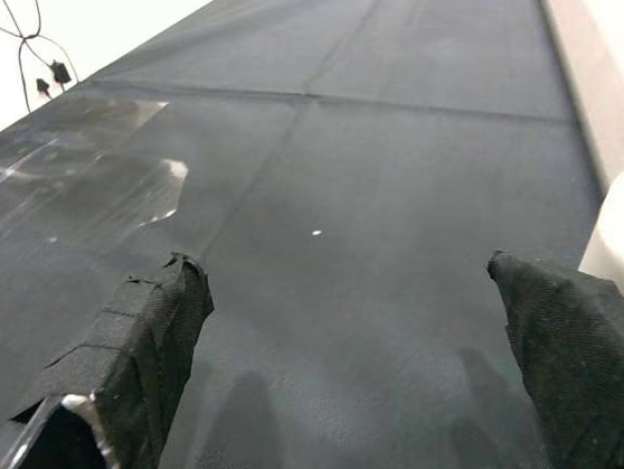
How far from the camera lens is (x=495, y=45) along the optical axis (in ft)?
0.986

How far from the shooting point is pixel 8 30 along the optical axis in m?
0.961

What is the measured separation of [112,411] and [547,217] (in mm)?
170

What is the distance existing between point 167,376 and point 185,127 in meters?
0.199

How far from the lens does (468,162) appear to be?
210 millimetres

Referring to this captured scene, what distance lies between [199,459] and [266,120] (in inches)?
7.12

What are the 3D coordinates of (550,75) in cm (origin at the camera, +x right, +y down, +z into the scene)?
(14.0, -9.3, 26.2)

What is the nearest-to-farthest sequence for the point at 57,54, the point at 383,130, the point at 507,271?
the point at 507,271 → the point at 383,130 → the point at 57,54

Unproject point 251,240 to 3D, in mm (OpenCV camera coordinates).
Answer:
(-24, 2, 182)

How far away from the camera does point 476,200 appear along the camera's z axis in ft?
0.622

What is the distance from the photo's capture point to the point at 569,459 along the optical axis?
0.240ft

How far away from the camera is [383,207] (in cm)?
19.1

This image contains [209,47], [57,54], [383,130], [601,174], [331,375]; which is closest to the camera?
[331,375]

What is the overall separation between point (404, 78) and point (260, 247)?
6.32 inches

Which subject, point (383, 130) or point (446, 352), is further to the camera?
point (383, 130)

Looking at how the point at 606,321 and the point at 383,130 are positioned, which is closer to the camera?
the point at 606,321

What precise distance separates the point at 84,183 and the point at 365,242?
141 millimetres

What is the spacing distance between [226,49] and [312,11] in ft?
0.301

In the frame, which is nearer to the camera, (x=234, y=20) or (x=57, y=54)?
(x=234, y=20)

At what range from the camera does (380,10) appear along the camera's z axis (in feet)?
1.186

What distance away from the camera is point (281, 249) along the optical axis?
17.7 cm

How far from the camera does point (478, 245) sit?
0.171 meters

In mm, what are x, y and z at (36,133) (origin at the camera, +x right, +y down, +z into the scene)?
(-156, -57, 260)
